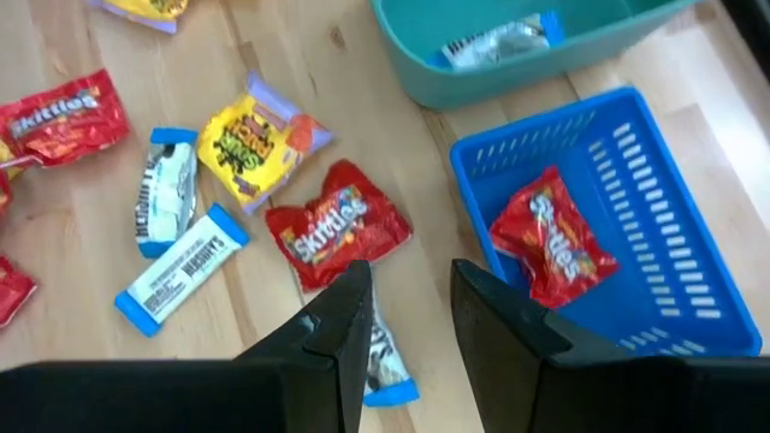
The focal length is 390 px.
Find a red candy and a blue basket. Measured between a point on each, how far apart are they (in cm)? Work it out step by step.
Red candy: at (349, 226), depth ≈ 24.6 cm
Blue basket: at (667, 308), depth ≈ 23.5 cm
Offset across the image ≈ 19.9 cm
Depth offset = 24.6 − 23.5 = 1.1 cm
Distance = √(offset across the image² + depth offset²) = √(19.9² + 1.1²) = 19.9 cm
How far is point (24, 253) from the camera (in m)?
0.27
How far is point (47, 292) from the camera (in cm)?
26.1
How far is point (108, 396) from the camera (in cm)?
3.5
